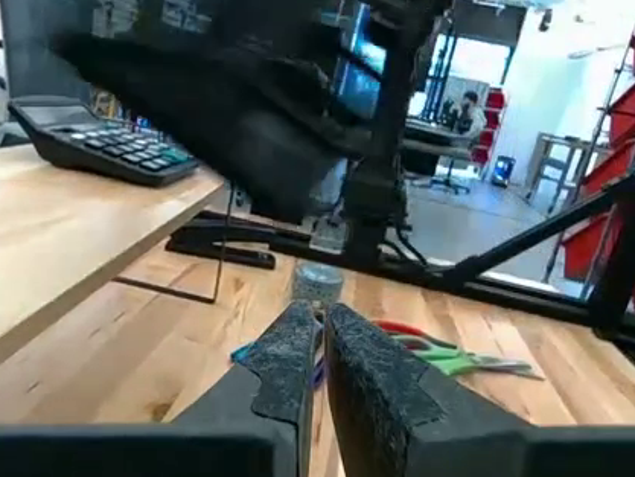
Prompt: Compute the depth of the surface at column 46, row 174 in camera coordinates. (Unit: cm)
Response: Approximately 39.0cm.

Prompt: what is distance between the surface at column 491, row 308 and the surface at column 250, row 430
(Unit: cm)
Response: About 76.2cm apart.

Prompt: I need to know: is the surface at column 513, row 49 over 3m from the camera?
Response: yes

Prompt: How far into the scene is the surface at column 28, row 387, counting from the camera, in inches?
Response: It's 13.8in away.

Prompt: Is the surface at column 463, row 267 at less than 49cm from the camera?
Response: no

